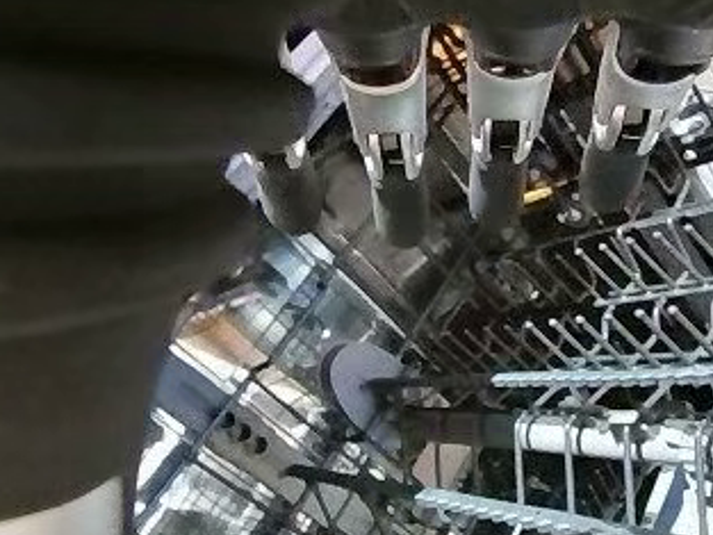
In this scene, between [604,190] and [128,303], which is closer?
[128,303]

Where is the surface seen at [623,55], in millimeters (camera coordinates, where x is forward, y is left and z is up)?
(148, -52, 40)

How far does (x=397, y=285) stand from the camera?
18.99 inches

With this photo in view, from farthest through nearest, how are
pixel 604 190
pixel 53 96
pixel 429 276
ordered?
pixel 429 276
pixel 604 190
pixel 53 96

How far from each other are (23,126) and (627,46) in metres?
0.12

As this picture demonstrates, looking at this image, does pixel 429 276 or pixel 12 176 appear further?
pixel 429 276

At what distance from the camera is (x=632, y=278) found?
43.3cm

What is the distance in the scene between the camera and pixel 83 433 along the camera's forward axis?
6.1 cm

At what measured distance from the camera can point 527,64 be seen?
0.14m

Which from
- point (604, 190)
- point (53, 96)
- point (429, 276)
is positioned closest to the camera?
point (53, 96)

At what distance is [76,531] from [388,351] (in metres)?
0.42

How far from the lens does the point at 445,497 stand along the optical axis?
298mm

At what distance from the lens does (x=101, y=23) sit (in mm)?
51

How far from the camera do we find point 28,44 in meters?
0.05

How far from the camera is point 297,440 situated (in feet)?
1.41

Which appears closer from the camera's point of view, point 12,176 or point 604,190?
point 12,176

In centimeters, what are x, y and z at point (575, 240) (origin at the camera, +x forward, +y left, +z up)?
(49.3, -14.8, 1.8)

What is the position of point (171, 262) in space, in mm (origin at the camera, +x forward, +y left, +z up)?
(60, 15, 0)

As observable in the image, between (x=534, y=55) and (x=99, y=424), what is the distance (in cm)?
10.8

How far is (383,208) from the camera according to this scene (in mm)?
199

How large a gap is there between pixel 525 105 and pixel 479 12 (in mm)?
81

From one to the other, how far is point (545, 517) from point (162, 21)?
0.785 ft

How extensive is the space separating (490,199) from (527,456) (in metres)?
0.19
